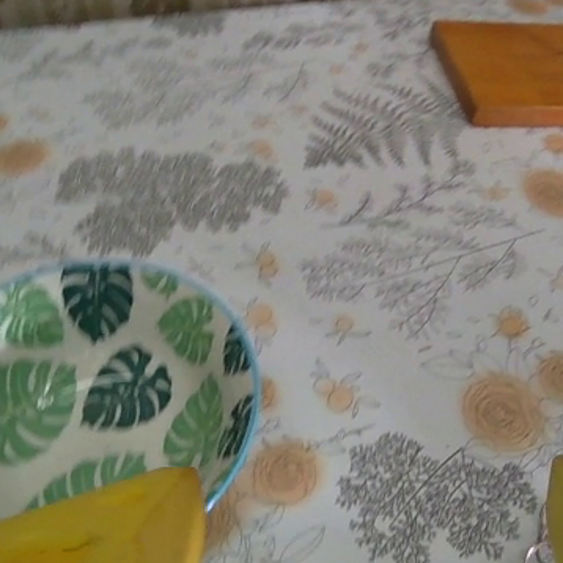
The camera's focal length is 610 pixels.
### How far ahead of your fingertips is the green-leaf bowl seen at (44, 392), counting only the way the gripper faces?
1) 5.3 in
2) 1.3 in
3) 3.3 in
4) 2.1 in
1

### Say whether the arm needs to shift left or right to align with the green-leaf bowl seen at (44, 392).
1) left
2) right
1

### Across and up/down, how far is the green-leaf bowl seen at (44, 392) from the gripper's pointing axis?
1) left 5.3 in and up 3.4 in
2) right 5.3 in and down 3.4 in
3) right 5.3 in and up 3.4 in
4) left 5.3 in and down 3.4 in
4

